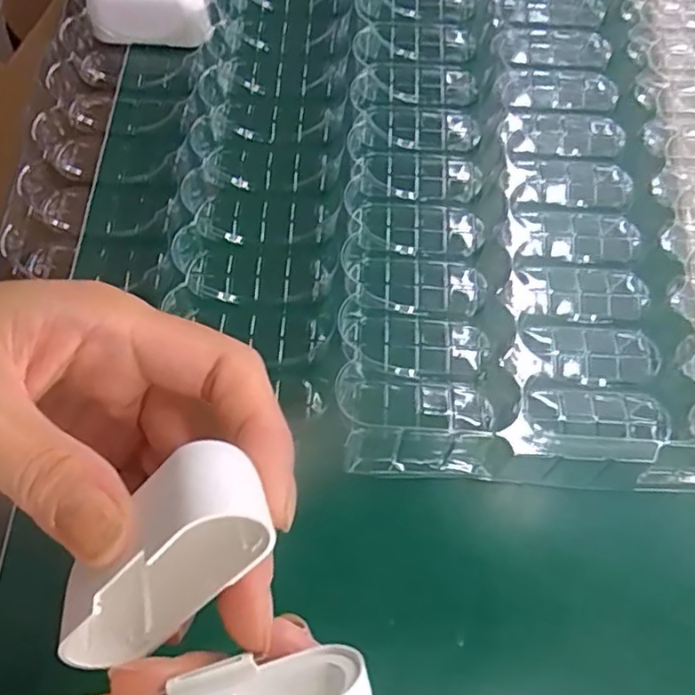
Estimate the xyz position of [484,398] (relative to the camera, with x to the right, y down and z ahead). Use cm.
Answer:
(6.0, 2.3, 27.8)

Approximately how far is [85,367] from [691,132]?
1.069ft

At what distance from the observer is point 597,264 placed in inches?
12.10

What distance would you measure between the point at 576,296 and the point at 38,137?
266 mm

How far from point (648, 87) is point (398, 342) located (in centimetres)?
20.6

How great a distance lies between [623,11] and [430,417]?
0.272 metres

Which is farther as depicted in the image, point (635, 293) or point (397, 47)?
point (397, 47)

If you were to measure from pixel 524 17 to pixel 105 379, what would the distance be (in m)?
0.329

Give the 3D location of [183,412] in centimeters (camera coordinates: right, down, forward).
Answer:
(-4.6, 1.8, 17.1)

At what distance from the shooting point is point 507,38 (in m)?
0.360

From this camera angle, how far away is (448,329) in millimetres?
291

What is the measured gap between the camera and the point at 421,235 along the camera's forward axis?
310mm

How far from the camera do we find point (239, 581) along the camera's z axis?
0.140 meters

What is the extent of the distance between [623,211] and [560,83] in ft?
0.283

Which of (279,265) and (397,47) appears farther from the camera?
(397,47)

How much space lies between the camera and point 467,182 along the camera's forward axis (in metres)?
0.325

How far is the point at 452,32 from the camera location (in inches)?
14.20

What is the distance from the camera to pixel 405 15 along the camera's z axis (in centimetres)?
36.5

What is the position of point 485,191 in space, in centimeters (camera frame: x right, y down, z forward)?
(6.9, -7.9, 32.1)

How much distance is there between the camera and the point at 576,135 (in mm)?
335
